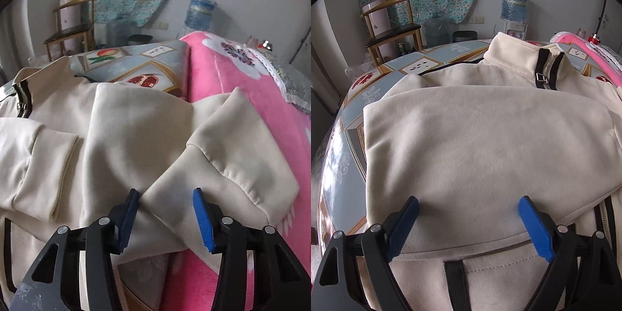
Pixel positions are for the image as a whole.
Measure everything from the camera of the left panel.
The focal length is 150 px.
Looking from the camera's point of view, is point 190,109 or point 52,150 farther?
point 190,109

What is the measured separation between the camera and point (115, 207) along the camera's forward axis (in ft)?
0.283

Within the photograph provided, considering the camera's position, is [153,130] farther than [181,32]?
No

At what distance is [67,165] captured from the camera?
5.17 inches

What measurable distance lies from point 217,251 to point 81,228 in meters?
0.073

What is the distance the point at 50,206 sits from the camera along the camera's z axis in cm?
10.8

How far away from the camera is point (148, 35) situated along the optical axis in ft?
3.705

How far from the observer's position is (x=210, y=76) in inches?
7.78

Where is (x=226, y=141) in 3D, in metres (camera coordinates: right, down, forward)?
(0.065, -0.013, 0.125)

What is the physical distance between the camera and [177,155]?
0.139 meters

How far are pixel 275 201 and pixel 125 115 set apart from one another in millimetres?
170

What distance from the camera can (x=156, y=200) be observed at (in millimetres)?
104

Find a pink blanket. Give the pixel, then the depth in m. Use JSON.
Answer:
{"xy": [271, 100], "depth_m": 0.198}

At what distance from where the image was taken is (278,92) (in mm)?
228

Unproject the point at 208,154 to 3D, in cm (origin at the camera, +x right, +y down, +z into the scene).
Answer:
(4.5, -0.1, 11.8)

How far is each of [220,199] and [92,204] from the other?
10.1 centimetres

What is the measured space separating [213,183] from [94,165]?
97mm

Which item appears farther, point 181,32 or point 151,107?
point 181,32
